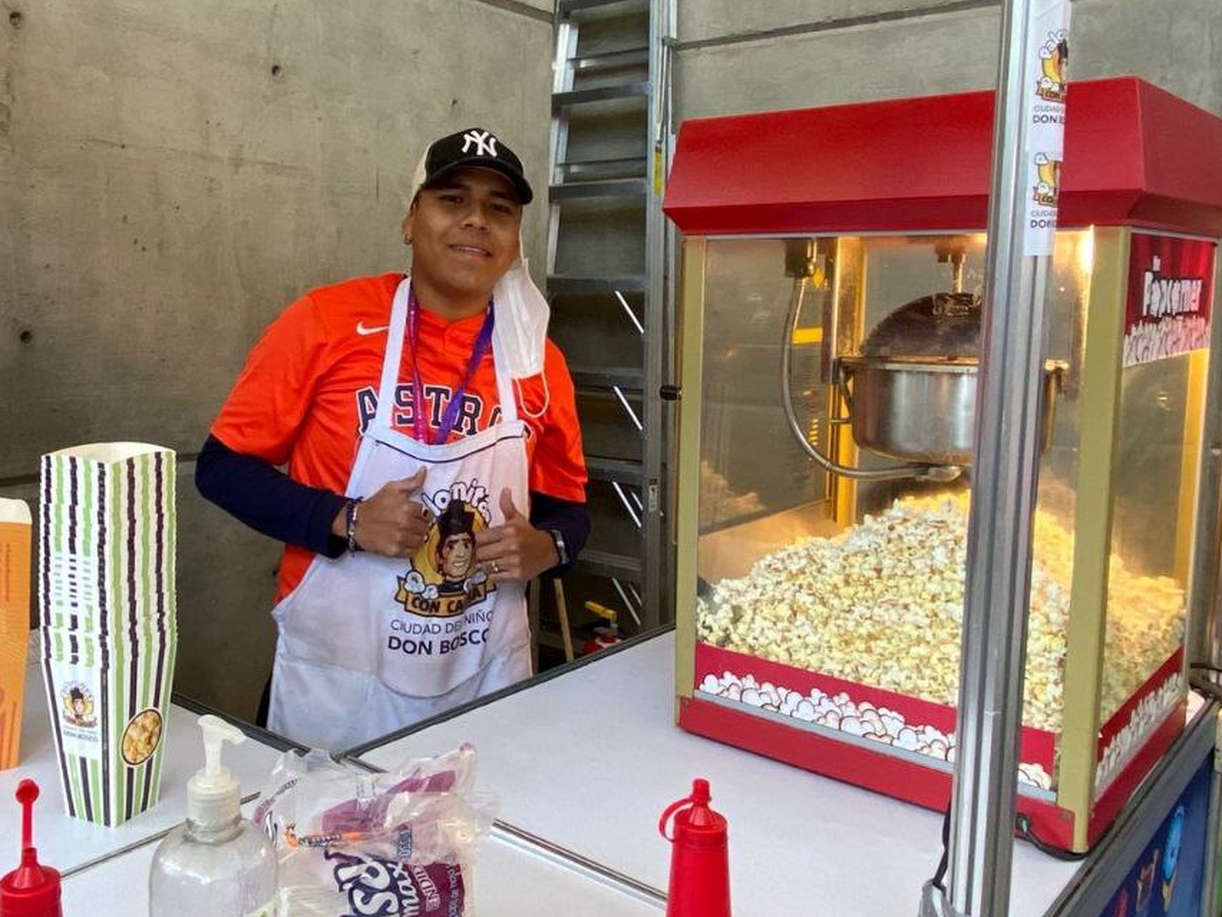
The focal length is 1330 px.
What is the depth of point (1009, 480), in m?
0.846
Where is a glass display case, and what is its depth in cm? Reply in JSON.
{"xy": [897, 438], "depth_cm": 127.8}
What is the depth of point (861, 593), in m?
1.302
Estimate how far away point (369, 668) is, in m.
1.916
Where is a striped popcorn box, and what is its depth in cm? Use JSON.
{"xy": [109, 620], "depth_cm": 113.6}
